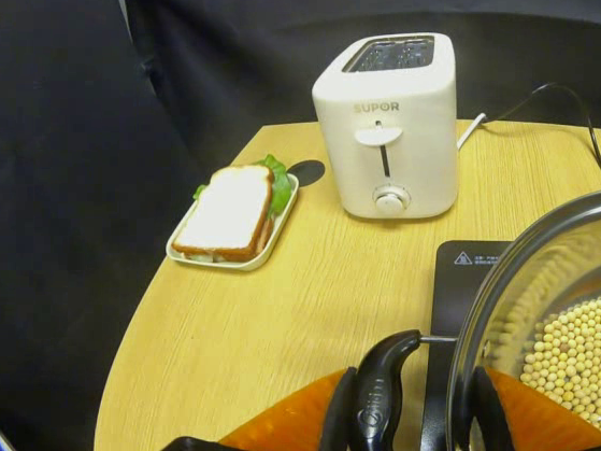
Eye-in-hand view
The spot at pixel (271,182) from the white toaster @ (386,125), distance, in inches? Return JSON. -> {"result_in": 6.7}
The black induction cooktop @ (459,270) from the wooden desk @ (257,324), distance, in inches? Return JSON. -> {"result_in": 7.4}
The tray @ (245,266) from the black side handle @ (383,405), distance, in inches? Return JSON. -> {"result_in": 9.7}
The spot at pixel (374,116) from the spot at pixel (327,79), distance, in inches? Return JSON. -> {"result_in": 2.4}
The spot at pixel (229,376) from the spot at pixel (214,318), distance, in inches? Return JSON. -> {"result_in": 2.7}
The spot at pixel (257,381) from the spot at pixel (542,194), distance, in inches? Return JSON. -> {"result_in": 13.8}
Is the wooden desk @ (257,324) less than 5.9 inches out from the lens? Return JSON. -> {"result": false}
